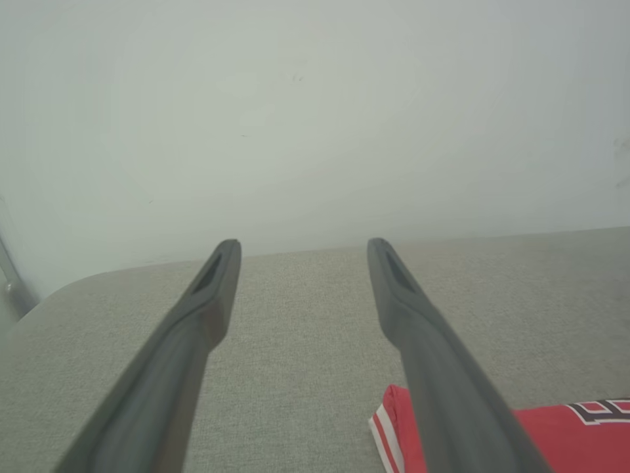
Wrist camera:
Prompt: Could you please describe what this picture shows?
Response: Two grey gripper fingers extend over a grey, fabric-like surface in front of a pale wall, with a piece of cloth bearing trim and partial lettering at the lower right.

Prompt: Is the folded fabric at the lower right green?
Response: No, the fabric at the lower right is red, with white and black details.

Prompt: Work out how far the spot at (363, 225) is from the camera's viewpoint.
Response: Approximately 71.2 cm

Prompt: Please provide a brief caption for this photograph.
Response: Gripper above a grey fabric surface

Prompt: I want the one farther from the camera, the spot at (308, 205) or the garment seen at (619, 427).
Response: The spot at (308, 205)

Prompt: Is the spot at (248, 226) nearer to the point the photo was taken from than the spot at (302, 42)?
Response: No

